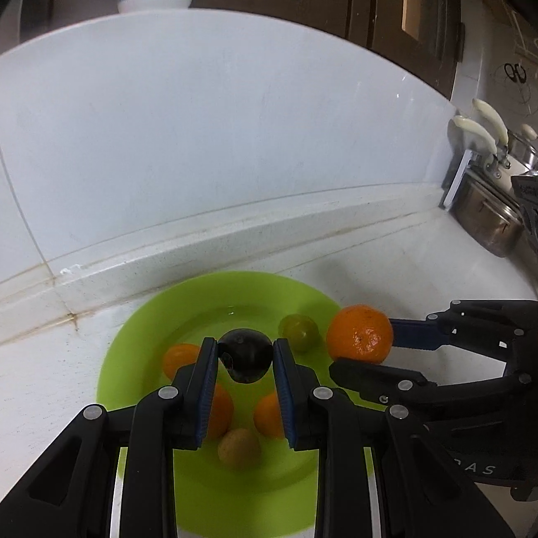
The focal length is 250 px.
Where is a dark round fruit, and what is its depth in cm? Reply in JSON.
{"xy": [244, 350], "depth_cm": 11.3}
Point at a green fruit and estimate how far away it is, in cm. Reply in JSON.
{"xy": [299, 329], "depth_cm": 19.2}
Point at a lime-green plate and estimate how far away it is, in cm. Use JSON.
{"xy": [157, 327], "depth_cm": 19.8}
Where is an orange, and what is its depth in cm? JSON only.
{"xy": [359, 333], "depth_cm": 13.3}
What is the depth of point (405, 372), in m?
0.094
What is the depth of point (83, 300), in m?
0.210
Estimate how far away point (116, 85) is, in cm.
11.7
